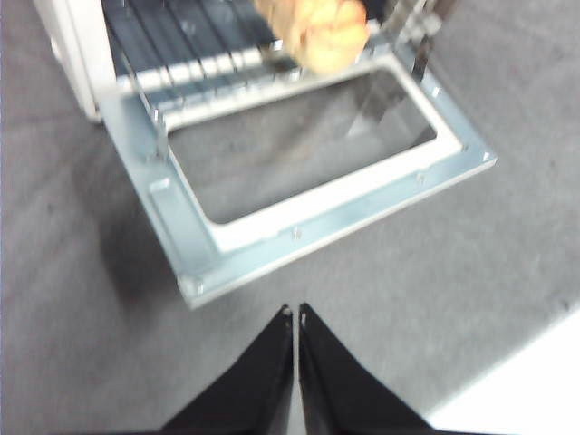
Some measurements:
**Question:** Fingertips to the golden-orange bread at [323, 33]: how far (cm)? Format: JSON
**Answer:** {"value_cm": 21.5}

